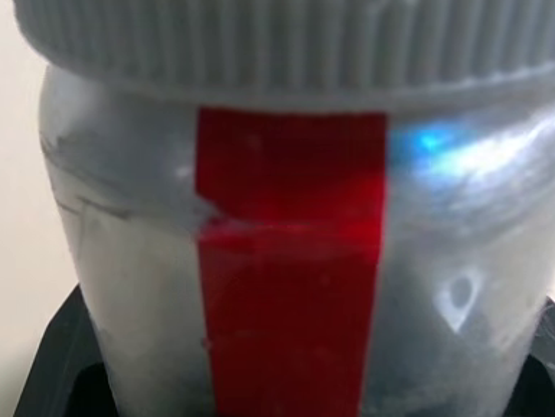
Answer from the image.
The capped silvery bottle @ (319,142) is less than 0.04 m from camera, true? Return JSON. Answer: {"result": false}
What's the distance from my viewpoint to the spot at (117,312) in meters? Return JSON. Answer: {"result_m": 0.06}
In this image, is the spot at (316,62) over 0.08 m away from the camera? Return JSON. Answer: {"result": false}
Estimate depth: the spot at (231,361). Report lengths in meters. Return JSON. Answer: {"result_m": 0.06}
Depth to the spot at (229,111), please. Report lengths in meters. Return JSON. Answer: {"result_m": 0.05}
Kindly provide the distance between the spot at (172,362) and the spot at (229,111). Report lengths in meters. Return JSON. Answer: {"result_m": 0.03}
